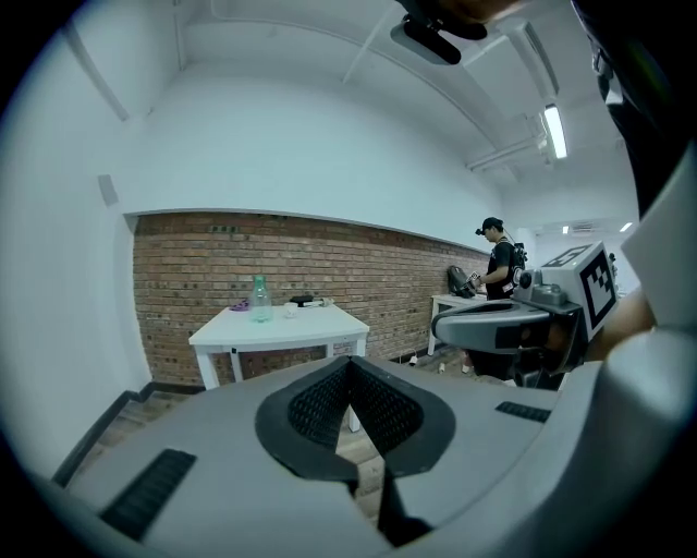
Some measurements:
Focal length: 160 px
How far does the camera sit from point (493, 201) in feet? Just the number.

8

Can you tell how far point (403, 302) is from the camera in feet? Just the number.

6

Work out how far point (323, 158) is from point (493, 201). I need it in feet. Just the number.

11

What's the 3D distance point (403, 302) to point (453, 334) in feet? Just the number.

5

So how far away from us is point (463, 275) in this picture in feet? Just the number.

6

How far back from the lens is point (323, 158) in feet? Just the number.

4

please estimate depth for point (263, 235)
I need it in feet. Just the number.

4

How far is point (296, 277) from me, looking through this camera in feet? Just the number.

4

